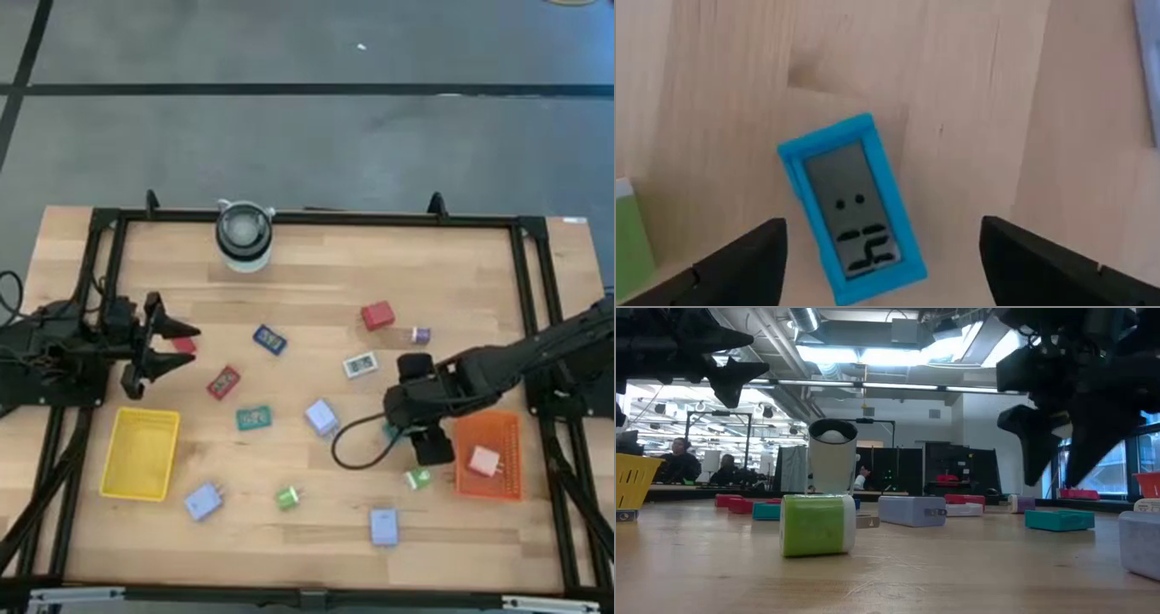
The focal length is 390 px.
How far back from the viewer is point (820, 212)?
13.2cm

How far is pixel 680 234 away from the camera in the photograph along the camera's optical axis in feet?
0.46

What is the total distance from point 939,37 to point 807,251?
0.313 ft

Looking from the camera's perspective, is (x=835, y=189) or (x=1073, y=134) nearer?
(x=835, y=189)

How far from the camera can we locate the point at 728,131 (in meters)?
0.14

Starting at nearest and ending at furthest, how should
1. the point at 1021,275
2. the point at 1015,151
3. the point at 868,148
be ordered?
the point at 1021,275
the point at 868,148
the point at 1015,151

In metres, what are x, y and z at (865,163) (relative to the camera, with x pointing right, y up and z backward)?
(-0.008, -0.004, -0.135)

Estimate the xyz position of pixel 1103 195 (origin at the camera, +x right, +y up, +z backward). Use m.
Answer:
(0.084, -0.017, -0.159)

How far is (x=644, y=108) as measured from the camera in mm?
137

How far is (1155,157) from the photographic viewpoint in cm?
16.1

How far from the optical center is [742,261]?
74 millimetres

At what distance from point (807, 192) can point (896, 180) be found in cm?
3.6

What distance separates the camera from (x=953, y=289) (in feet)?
0.50

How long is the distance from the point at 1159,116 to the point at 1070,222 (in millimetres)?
53

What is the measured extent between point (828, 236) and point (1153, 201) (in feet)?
0.42

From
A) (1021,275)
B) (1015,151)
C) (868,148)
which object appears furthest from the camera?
(1015,151)

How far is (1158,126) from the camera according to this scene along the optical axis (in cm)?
15.9

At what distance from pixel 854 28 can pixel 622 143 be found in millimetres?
97

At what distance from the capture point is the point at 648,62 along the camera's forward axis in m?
0.14

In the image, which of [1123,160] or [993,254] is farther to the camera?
[1123,160]

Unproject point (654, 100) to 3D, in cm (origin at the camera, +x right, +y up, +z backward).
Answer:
(-8.7, 2.0, -13.7)

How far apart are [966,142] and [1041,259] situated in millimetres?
76

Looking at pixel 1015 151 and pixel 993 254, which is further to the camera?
pixel 1015 151
